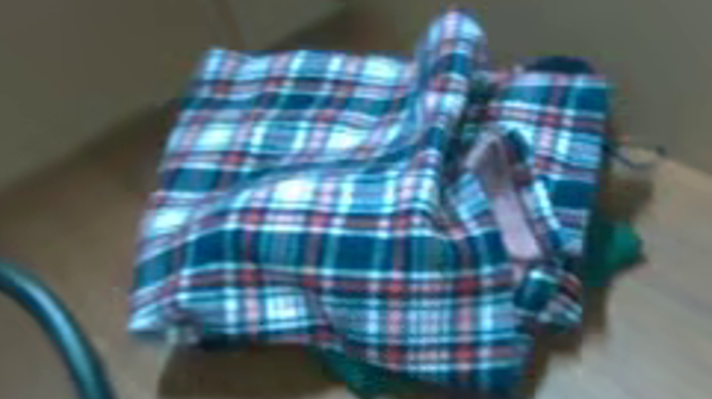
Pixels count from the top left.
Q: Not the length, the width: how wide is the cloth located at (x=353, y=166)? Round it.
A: 27 cm
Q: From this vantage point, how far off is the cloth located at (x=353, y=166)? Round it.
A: 56 cm
